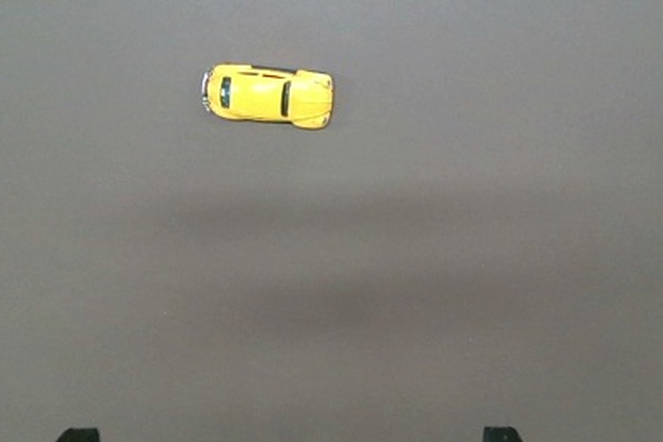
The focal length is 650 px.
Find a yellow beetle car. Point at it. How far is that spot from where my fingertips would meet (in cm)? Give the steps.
Where the fingertips would meet: at (294, 441), depth ≈ 16.4 cm
Yellow beetle car: at (253, 92), depth ≈ 52.7 cm
Forward = object depth − fingertip depth = 52.7 − 16.4 = 36.3 cm
Right of the fingertips ≈ -5.6 cm
Down from the fingertips ≈ -14.6 cm
Distance = √(forward² + right² + down²) = √(36.3² + (-5.6)² + (-14.6)²) = 39.5 cm
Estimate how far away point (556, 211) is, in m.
0.582
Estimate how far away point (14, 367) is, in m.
0.631
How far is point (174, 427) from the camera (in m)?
0.643
